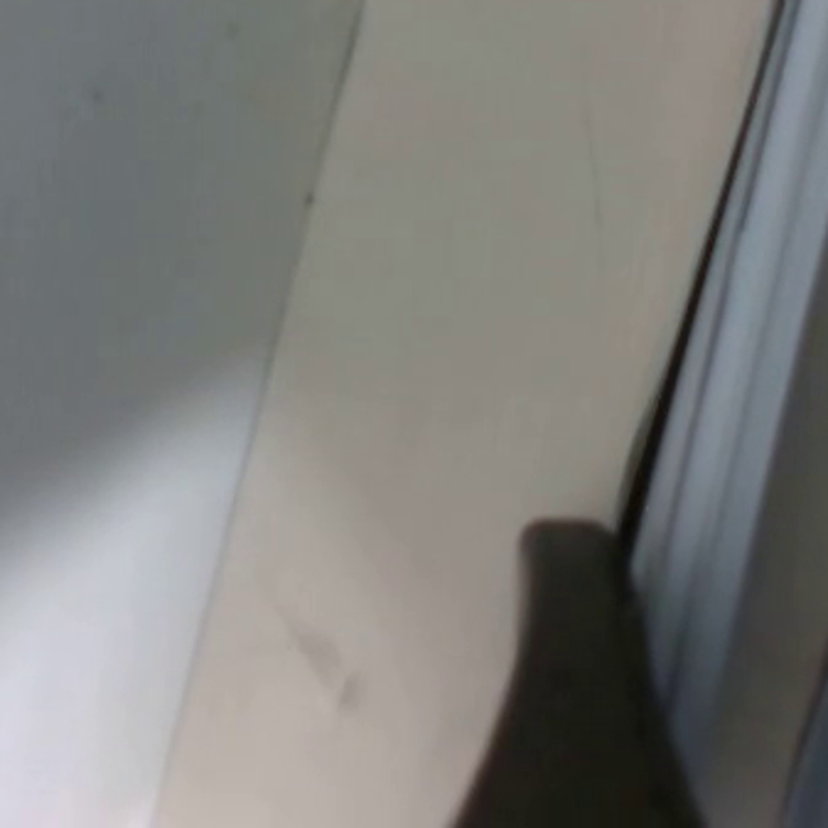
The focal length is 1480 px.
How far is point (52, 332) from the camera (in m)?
0.10
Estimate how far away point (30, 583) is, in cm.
10.4
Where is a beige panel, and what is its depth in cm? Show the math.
Location: (497, 141)
Endpoints: (320, 188), (689, 283)
Apparent span = √((689 − 320)² + (283 − 188)²) = 381 px
Real span ≈ 3.5 cm
Distance from the camera = focal length × real span ÷ apparent span = 1480 × 3.5 ÷ 381 = 13.6 cm
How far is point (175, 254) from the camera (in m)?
0.11
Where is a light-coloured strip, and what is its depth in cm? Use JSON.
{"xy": [814, 141], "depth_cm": 11.7}
